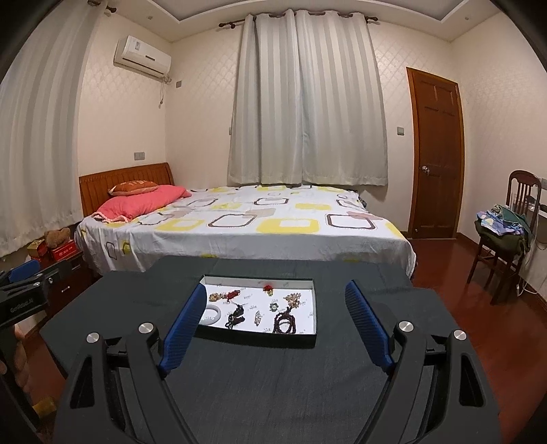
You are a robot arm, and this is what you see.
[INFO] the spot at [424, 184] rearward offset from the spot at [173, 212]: 0.6 m
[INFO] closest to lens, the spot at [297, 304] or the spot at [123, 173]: the spot at [297, 304]
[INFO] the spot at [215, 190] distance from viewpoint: 2.1 m
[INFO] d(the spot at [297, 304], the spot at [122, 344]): 0.5 m
